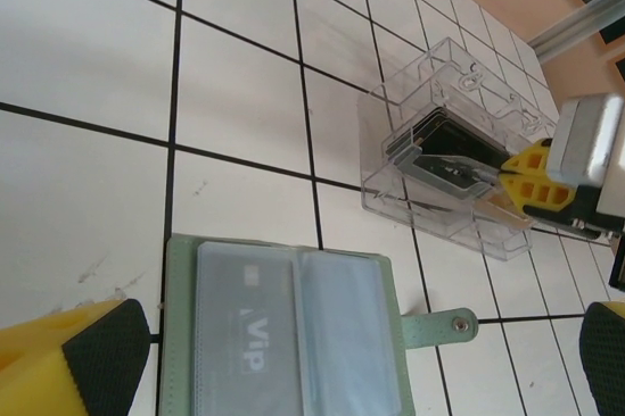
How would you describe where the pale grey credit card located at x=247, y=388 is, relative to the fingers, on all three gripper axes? left: 2.1 inches, down: 4.7 inches, forward: 2.8 inches
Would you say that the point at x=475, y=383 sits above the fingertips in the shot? no
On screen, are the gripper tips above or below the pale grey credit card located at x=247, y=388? above
